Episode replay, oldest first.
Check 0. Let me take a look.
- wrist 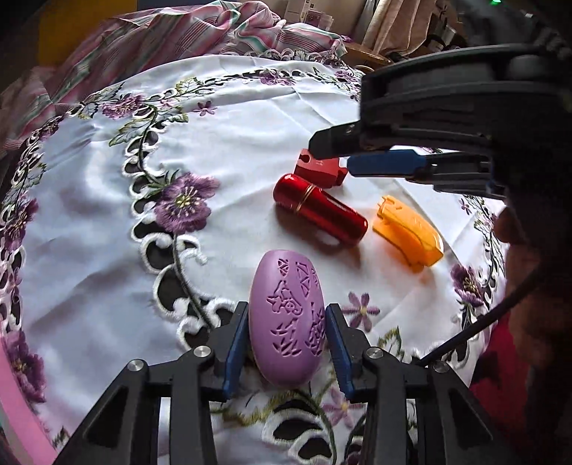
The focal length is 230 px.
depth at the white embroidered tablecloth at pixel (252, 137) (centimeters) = 22
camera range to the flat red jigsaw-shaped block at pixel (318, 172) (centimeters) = 19
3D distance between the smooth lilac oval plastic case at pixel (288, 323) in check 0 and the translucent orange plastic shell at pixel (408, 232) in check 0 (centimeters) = 13
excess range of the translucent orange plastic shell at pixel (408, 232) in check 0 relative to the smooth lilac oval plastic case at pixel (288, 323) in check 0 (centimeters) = 7
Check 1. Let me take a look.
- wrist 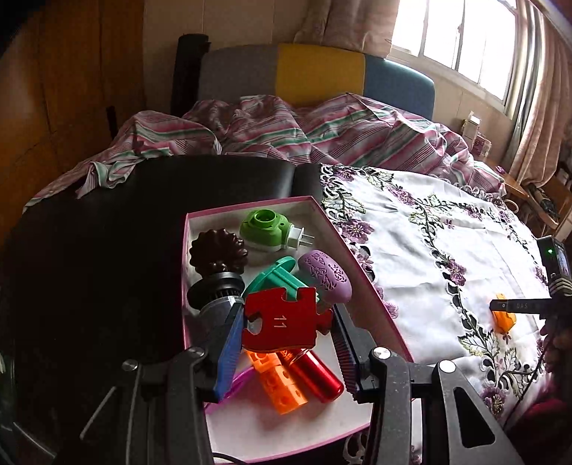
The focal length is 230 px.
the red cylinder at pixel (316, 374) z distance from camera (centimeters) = 16
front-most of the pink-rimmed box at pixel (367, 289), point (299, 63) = pink-rimmed box at pixel (367, 289)
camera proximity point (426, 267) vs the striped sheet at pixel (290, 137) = point (426, 267)
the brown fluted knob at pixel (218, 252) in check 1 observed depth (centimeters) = 23
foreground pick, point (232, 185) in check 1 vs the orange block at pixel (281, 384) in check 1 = orange block at pixel (281, 384) in check 1
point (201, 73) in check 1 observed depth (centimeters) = 85
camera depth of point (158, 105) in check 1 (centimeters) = 113
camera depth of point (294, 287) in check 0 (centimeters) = 11
